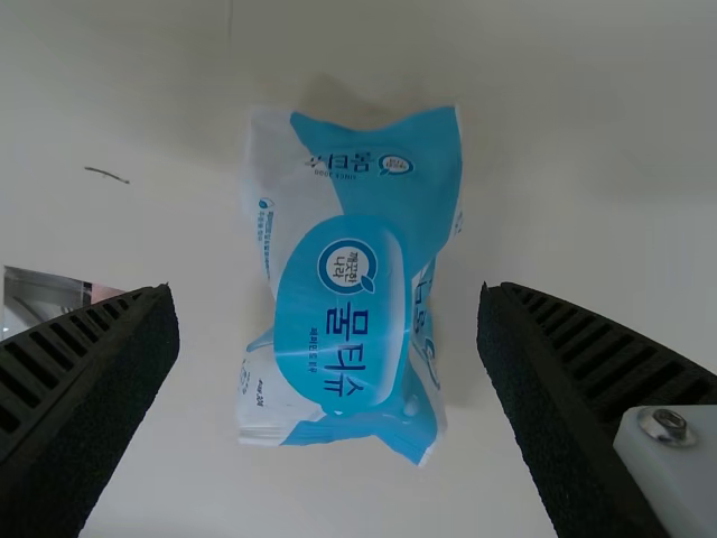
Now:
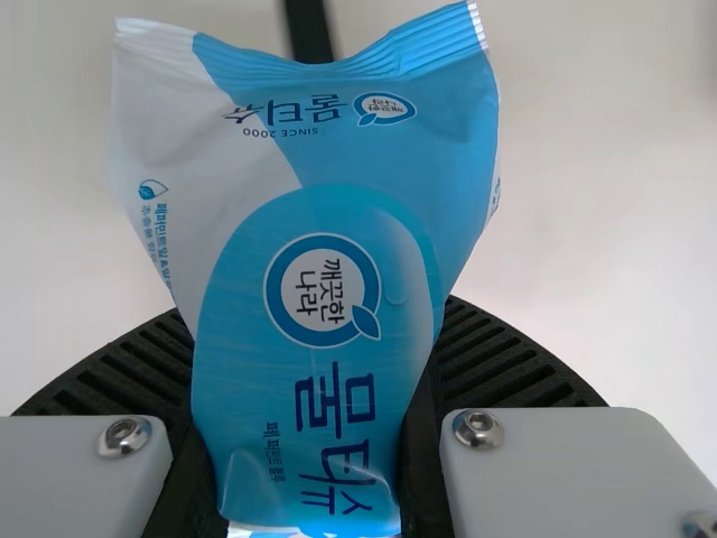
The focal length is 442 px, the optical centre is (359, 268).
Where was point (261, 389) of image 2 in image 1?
moved
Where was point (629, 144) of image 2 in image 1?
out of view
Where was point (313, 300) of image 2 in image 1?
moved
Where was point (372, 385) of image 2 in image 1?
moved
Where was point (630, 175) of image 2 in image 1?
out of view
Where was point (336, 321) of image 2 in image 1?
moved
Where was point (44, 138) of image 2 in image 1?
out of view
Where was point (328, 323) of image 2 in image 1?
moved
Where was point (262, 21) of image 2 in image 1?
out of view
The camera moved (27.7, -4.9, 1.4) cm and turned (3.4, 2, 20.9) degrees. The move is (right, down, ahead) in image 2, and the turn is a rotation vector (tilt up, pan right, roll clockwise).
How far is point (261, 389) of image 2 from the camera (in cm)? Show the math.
Match in image 1: it moved, so can't triangulate
Depth ≈ 7.3 cm
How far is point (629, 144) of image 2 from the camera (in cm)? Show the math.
Match in image 1: out of view, so can't triangulate
Depth ≈ 18.5 cm
